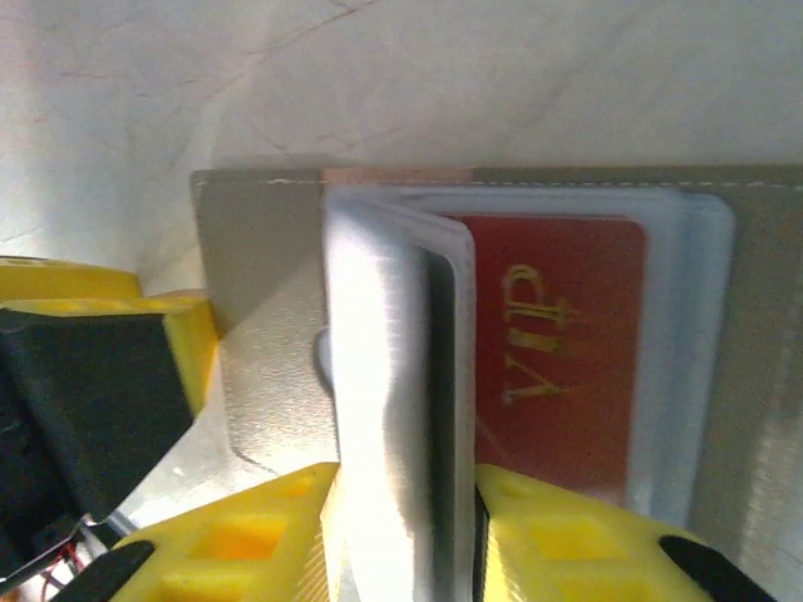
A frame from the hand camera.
Camera-relative depth: does the red credit card at (x=552, y=351) move closer or farther to get to the card holder at (x=256, y=290)? -> Farther.
one word, left or right: which side of the card holder at (x=256, y=290) is the red credit card at (x=552, y=351) on in the picture? -> Right.
